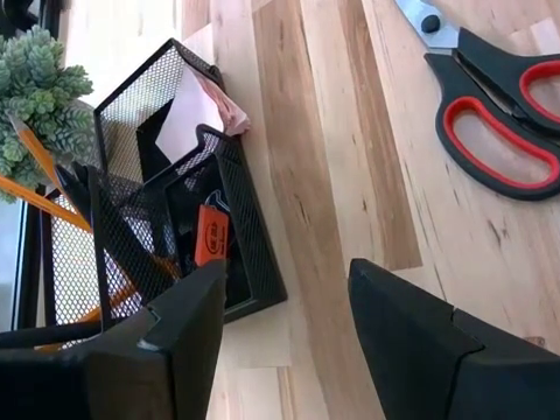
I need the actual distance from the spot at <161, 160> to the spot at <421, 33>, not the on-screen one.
23.2cm
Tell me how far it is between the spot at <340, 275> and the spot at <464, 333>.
16.9cm
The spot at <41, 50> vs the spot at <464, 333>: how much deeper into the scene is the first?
23.5cm
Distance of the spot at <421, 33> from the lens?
23.5cm
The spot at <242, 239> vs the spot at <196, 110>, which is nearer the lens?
The spot at <242, 239>
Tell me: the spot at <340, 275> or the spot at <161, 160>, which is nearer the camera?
The spot at <340, 275>
